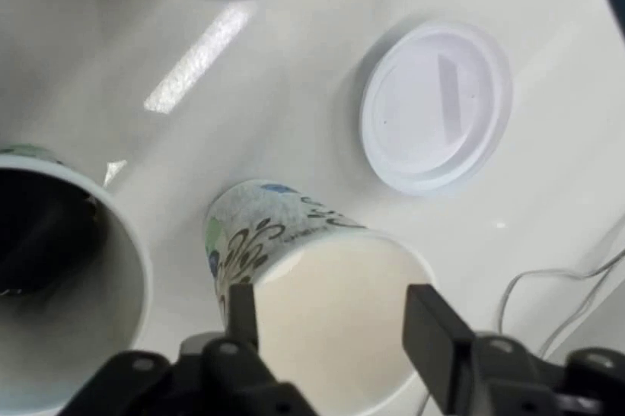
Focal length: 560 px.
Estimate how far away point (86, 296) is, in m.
0.23
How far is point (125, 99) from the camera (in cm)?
26.9
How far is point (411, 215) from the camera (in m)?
0.34
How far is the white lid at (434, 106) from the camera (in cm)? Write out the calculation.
Physical size: about 9.6 cm
Edge pixels: (390, 188), (477, 28)
Apparent size = sqrt((477 - 390)^2 + (188 - 28)^2) = 182 px
Distance from the camera = focal length * physical size / apparent size = 560 * 9.6 / 182 = 29.5 cm
